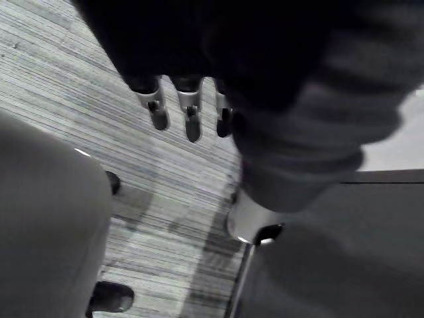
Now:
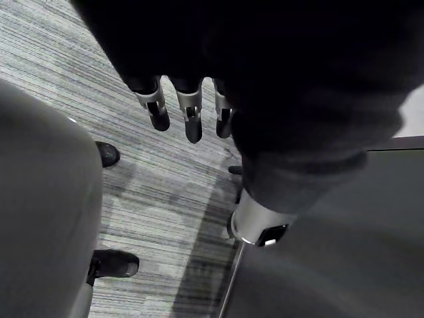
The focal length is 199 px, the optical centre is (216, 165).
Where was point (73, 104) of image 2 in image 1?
[80, 135]
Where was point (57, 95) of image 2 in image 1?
[65, 127]
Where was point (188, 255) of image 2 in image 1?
[187, 288]
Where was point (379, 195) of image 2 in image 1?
[376, 234]
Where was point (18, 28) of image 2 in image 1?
[33, 67]
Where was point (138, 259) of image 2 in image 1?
[133, 292]
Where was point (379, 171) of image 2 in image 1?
[375, 207]
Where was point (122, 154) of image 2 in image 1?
[122, 181]
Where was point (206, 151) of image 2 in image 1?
[208, 177]
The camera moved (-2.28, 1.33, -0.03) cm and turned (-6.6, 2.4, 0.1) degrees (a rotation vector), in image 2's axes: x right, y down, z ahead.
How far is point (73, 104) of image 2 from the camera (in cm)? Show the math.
Same point in image 1: (80, 135)
Lens distortion: small
Without the rotation = (80, 135) rotated by (6.6, -2.4, -0.1) degrees = (64, 110)
Shift in x = 64 − 73 = -9 px, too small to triangulate
Depth ≈ 48.1 cm
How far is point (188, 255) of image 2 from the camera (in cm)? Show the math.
Same point in image 1: (187, 288)
Lens distortion: small
Without the rotation = (187, 288) rotated by (6.6, -2.4, -0.1) degrees = (181, 259)
Shift in x = 181 − 188 = -7 px, too small to triangulate
Depth ≈ 61.9 cm
